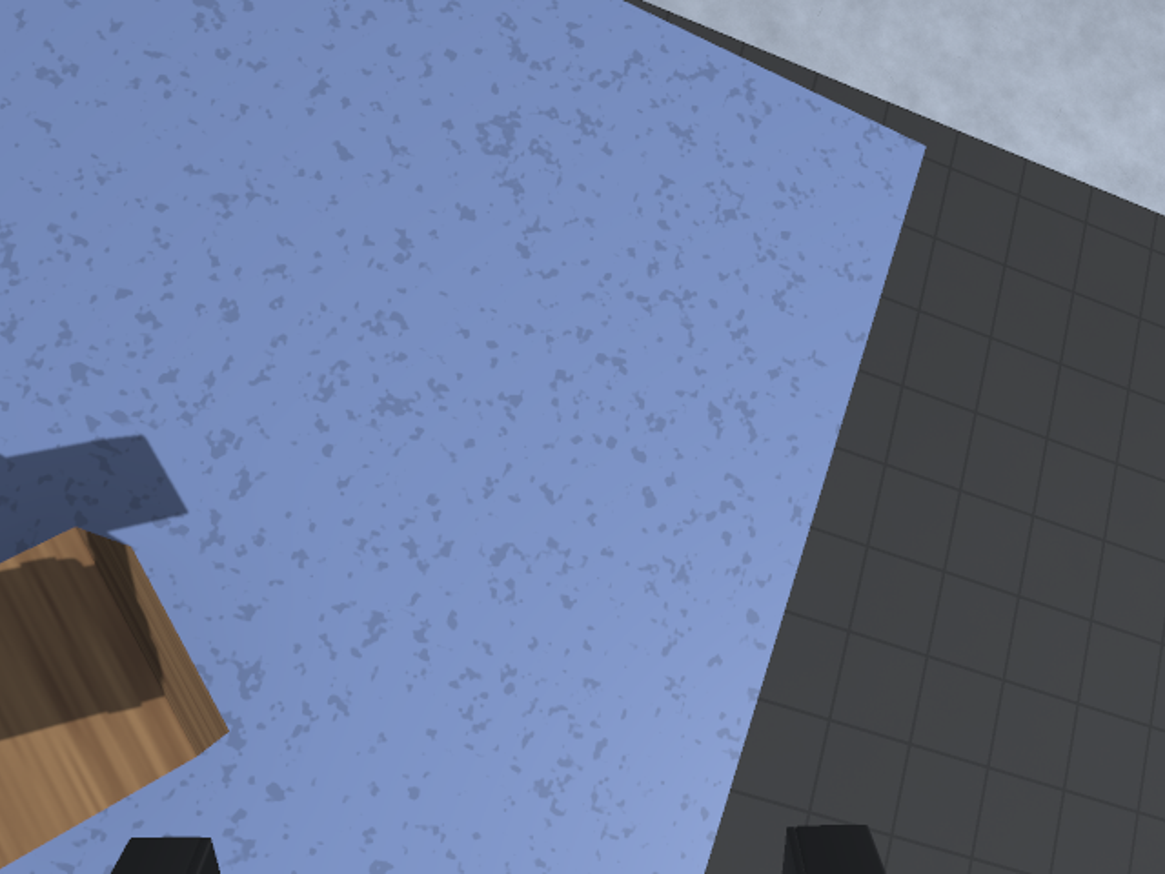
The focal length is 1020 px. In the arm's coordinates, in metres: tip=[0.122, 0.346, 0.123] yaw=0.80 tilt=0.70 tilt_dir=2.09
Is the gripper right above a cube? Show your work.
Cube: pixel (17, 705)
Where the gripper would land if lowered straight down: (438, 761)
Gap right in the picture ≈ -0.075 m
Gap up in the picture ≈ 0.019 m
Picture right, in the arm's axes = (cos(yaw), sin(yaw)) = (cos(0.80), sin(0.80)) = (0.697, 0.717)
Picture up, in the arm's axes = (-sin(yaw), cos(yaw)) = (-0.717, 0.697)
Move = gap right × picture right + gap up × picture up = -0.075 × (0.697, 0.717) + 0.019 × (-0.717, 0.697) = (-0.066, -0.041) m
New position = tip + move = (0.122, 0.346) + (-0.066, -0.041) = (0.056, 0.305) m
Length of the move = √((-0.066)² + (-0.041)²) = 0.078 m
Lined up (within 0.02 m)? 0.078 ≥ 0.02, so no
